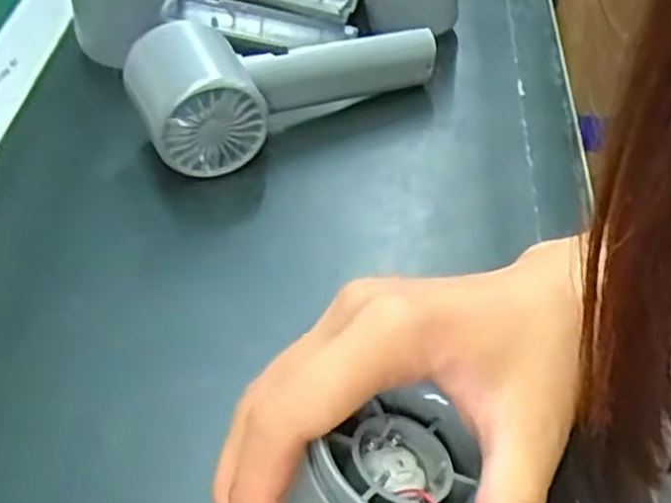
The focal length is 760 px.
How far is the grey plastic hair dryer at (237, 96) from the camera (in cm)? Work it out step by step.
Edges: (122, 66), (432, 76)
Physical size ≈ 15.8 cm
Apparent size = sqrt((432 - 122)^2 + (76 - 66)^2) = 310 px
Distance = focal length * physical size / apparent size = 760 * 15.8 / 310 = 38.7 cm
